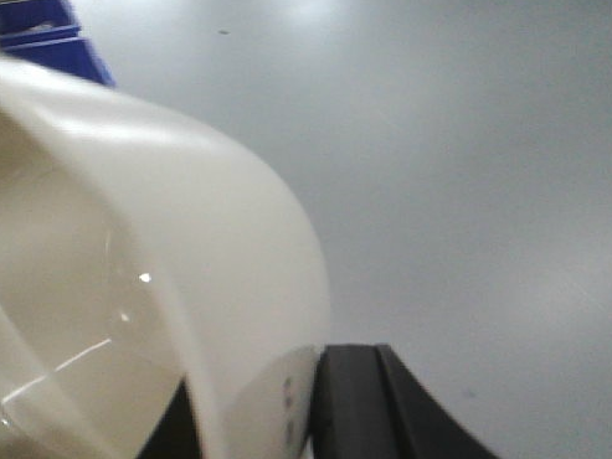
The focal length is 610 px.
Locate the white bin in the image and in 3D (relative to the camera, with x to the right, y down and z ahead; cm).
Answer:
[80,257], at (-5.8, 0.7, 15.6)

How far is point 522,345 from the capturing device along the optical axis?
1.218 metres

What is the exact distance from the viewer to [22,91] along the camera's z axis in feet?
0.271

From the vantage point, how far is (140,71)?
6.447 feet

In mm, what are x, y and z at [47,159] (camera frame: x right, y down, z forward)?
(-60, -16, 142)

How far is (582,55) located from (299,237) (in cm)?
188.0

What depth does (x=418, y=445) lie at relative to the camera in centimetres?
8.1

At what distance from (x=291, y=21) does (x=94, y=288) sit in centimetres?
201.0

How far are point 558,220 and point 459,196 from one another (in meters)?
0.219

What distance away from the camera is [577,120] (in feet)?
5.235

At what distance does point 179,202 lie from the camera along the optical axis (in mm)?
87

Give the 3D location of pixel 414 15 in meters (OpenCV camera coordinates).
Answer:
(0.345, -0.688, 1.984)

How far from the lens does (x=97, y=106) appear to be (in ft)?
0.316

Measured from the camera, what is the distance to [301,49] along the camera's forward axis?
1.936m

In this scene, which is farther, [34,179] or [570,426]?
[570,426]

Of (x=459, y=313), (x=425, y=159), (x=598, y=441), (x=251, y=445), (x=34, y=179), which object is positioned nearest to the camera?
(x=251, y=445)

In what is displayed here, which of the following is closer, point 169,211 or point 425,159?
point 169,211

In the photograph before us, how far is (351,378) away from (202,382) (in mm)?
35
